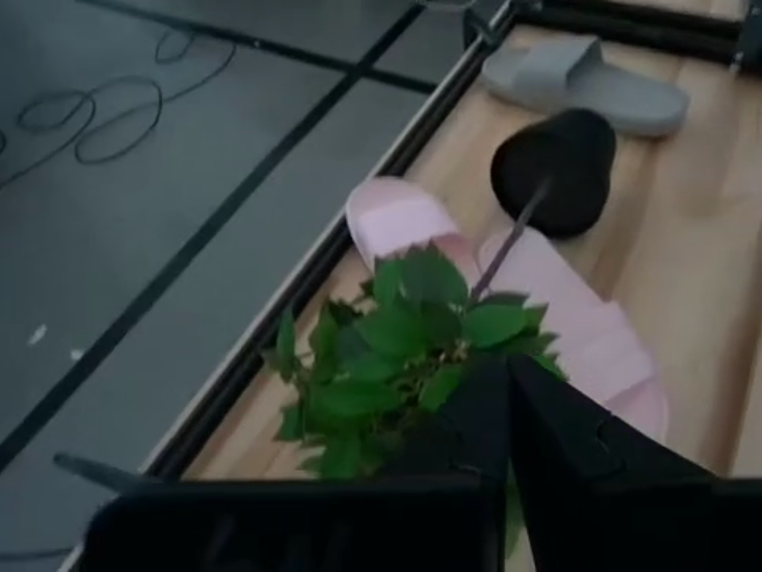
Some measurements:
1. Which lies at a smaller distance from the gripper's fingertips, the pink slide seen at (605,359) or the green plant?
green plant
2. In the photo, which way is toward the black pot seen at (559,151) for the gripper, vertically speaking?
up
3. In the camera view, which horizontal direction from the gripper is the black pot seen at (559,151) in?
right
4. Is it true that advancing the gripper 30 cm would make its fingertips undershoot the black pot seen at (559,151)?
yes
